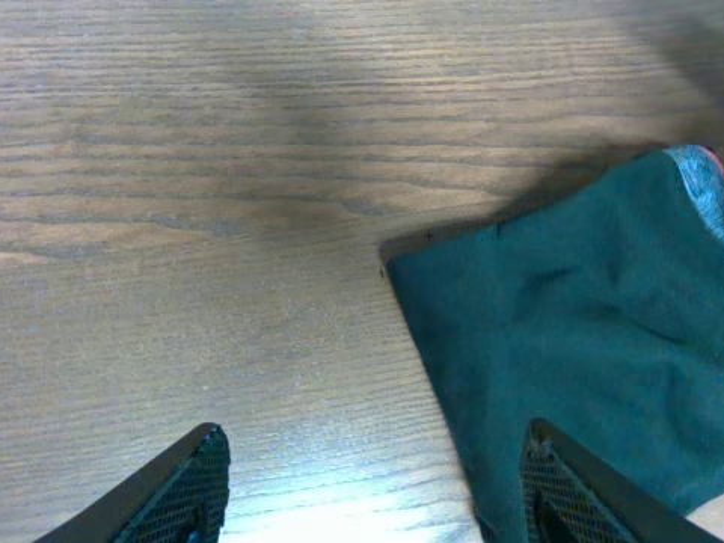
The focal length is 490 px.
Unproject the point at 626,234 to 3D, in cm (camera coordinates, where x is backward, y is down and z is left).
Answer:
(-29.4, -2.2, -16.0)

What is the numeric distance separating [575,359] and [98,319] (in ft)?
0.879

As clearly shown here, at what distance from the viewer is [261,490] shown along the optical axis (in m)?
0.256

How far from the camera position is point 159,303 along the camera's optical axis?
0.884ft

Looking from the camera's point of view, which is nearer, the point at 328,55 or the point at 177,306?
the point at 177,306

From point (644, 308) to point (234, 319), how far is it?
0.240 m

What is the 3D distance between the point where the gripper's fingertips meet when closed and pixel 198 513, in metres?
0.031

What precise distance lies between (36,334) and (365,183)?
0.655ft

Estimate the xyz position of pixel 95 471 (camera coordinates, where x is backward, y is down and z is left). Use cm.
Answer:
(-24.7, 10.1, 13.5)

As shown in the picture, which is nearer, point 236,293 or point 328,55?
point 236,293

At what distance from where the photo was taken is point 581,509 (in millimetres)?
70

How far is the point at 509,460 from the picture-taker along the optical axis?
273 mm

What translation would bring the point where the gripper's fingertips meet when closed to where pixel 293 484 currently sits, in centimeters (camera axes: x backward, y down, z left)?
(-16.3, 7.9, 3.6)

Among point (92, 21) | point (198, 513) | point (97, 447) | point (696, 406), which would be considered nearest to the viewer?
point (198, 513)

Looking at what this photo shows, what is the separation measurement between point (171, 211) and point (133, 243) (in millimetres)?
27

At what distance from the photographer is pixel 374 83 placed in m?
0.320

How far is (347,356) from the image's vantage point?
0.278 meters

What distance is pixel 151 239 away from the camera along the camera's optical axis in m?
0.277

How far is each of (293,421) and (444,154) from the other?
18.7 centimetres

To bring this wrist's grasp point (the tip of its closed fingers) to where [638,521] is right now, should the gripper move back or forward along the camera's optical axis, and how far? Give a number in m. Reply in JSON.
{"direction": "back", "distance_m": 0.037}

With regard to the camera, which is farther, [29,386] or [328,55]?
[328,55]

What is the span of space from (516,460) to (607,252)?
0.135m

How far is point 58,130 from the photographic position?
0.283m

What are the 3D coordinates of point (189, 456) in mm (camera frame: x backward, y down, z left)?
(-77, 29, 27)

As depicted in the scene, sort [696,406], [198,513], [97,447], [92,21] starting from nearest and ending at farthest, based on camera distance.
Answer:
[198,513] < [97,447] < [696,406] < [92,21]

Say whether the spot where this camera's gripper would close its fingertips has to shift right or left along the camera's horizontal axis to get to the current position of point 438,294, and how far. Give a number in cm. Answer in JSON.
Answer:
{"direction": "right", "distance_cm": 4.5}

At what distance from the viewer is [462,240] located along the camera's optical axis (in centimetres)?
29.6
